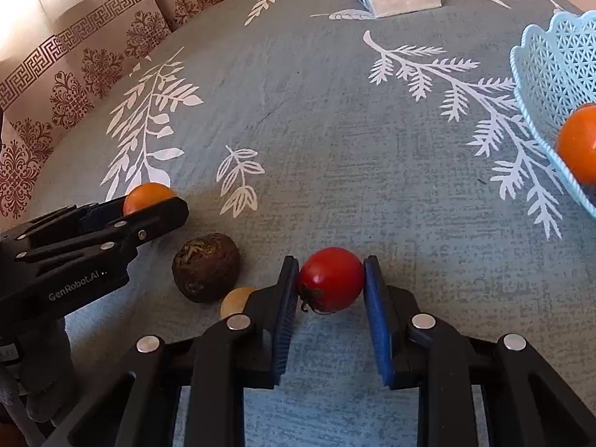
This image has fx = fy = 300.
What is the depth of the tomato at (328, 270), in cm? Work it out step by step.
Physical size ≈ 2.5 cm
Endpoints: (323, 248), (338, 311)
Size in the image = sqrt((338 - 323)^2 + (311 - 248)^2) = 65 px
Distance from the camera = focal length * physical size / size in the image = 300 * 2.5 / 65 = 11.5 cm
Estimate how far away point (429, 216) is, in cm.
14.8
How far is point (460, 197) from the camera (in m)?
0.150
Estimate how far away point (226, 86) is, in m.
0.306
